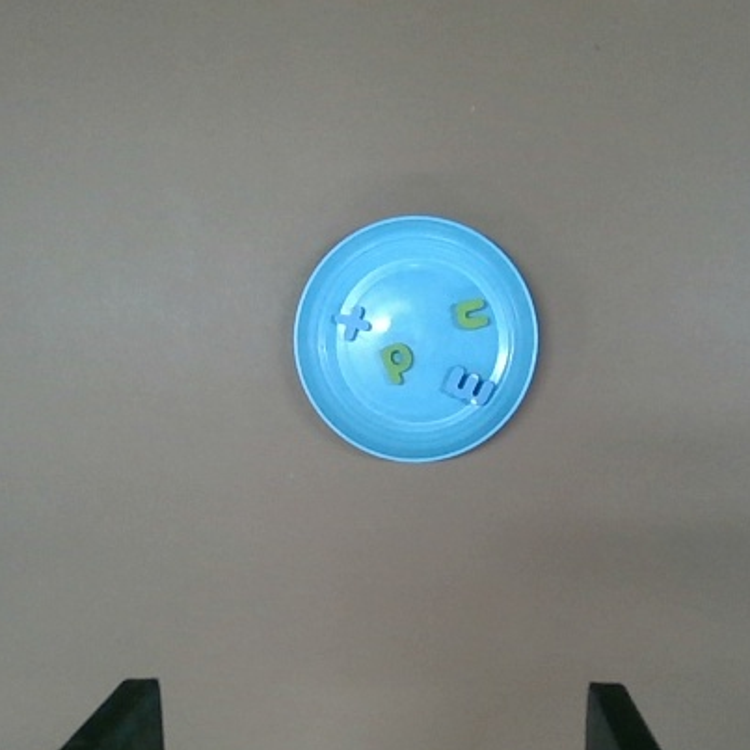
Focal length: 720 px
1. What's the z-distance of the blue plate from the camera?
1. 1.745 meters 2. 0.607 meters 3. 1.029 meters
2. 0.607 meters
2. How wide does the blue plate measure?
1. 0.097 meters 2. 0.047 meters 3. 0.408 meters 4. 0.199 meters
4. 0.199 meters
